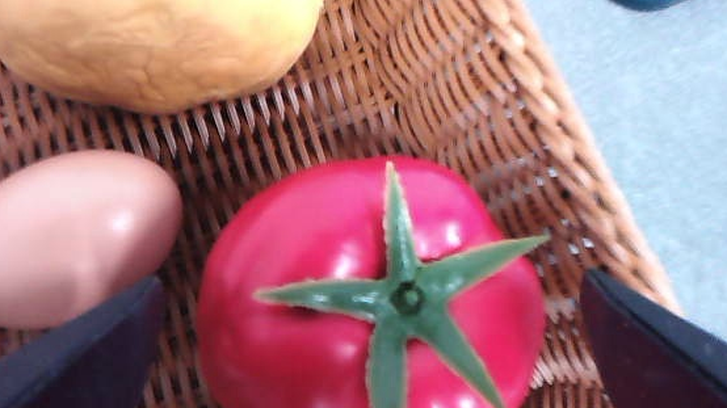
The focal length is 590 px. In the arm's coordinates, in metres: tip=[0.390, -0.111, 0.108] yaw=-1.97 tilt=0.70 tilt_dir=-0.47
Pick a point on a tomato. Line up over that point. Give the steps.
Tomato: at (288, 369)
Where the gripper would land: (379, 289)
Gap right in the image: about -0.018 m
Gap up in the image: about -0.015 m
Image right, in the arm's axes = (cos(yaw), sin(yaw)) = (cos(-1.97), sin(-1.97)) = (-0.389, -0.921)
Image up, in the arm's axes = (-sin(yaw), cos(yaw)) = (0.921, -0.389)
Move = gap right * image right + gap up * image up = -0.018 * (-0.389, -0.921) + (-0.015) * (0.921, -0.389) = (-0.007, 0.022) m
Target = tip + move = (0.390, -0.111) + (-0.007, 0.022) = (0.383, -0.089) m
Length of the move = sqrt((-0.007)^2 + 0.022^2) = 0.023 m
Already lined up (within 0.02 m)? 0.023 >= 0.02, so no
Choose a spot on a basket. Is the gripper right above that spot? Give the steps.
Basket: at (427, 63)
Where the gripper would land: (379, 289)
Gap right in the image: about 0.019 m
Gap up in the image: about 0.075 m
Image right, in the arm's axes = (cos(yaw), sin(yaw)) = (cos(-1.97), sin(-1.97)) = (-0.389, -0.921)
Image up, in the arm's axes = (-sin(yaw), cos(yaw)) = (0.921, -0.389)
Move = gap right * image right + gap up * image up = 0.019 * (-0.389, -0.921) + 0.075 * (0.921, -0.389) = (0.062, -0.047) m
Target = tip + move = (0.390, -0.111) + (0.062, -0.047) = (0.452, -0.158) m
Length of the move = sqrt(0.062^2 + (-0.047)^2) = 0.078 m
Lined up (within 0.02 m)? 0.078 >= 0.02, so no
